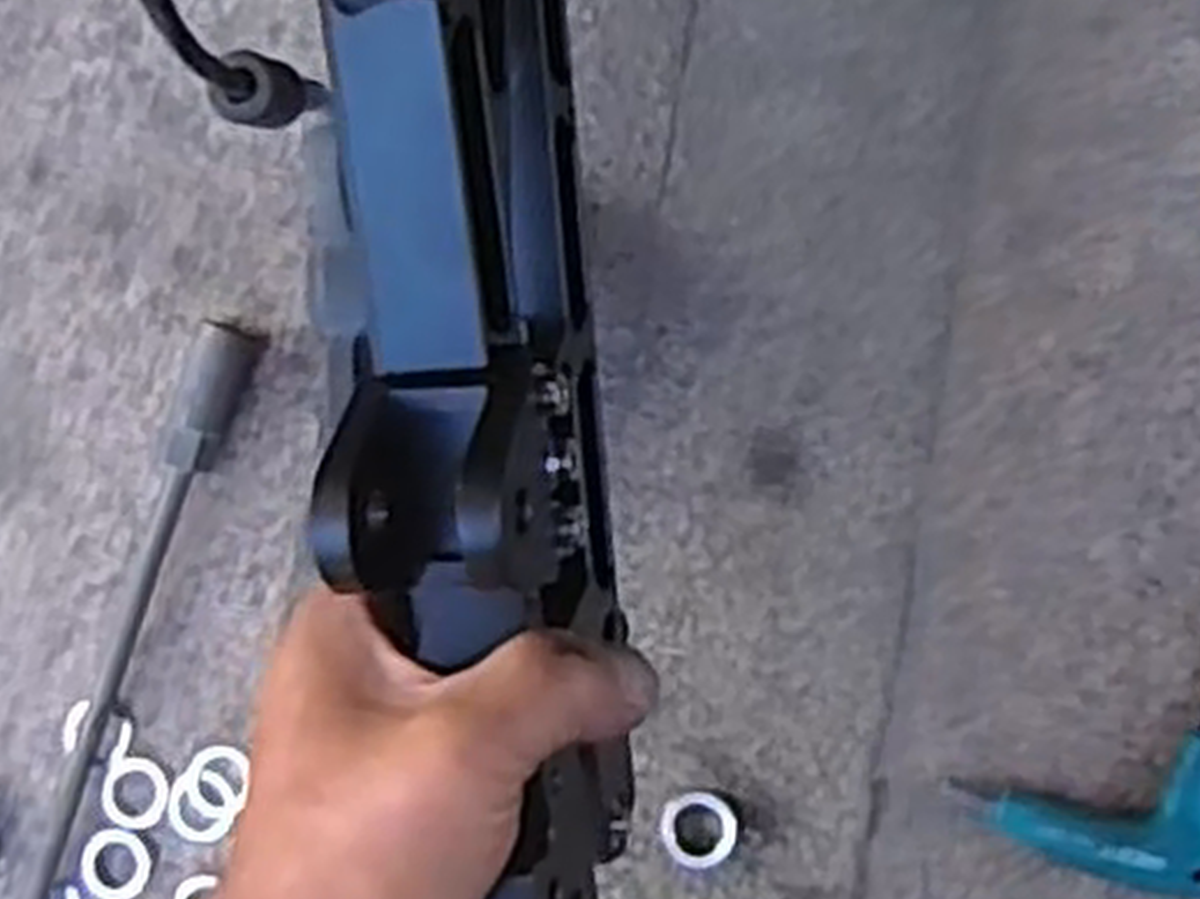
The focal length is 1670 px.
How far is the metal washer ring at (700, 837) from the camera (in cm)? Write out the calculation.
Edges: (658, 832), (742, 832)
True span ≈ 2.7 cm
Span in the image = 742 − 658 = 84 px
Depth = focal length × true span ÷ span in the image = 1670 × 2.7 ÷ 84 = 53.7 cm
